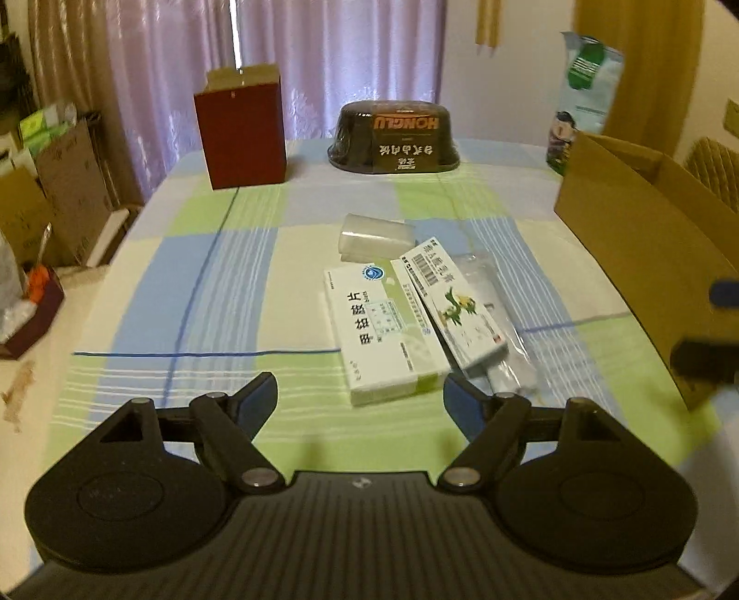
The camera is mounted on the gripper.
Question: Give me the depth of the spot at pixel (409, 156).
Answer: roughly 0.47m

Question: how far between the spot at pixel (385, 313) and the spot at pixel (409, 156)
Answer: roughly 0.30m

Question: does the camera sit more than 0.5m from the spot at pixel (100, 96)
Write 1 for yes and 0 for no.
Answer: 1

Question: How far is the spot at pixel (423, 239) from where the picture was taken?
Answer: roughly 0.37m

Question: From the camera, how far is the spot at pixel (84, 365)?
Answer: roughly 0.24m

Question: Seen from the camera, which is farther off, the spot at pixel (575, 45) or the spot at pixel (77, 218)?
Answer: the spot at pixel (77, 218)

Question: depth of the spot at pixel (385, 313)
Answer: roughly 0.26m

Question: Estimate the true distance between the spot at pixel (100, 96) and the spot at pixel (77, 218).
Answer: roughly 0.73m

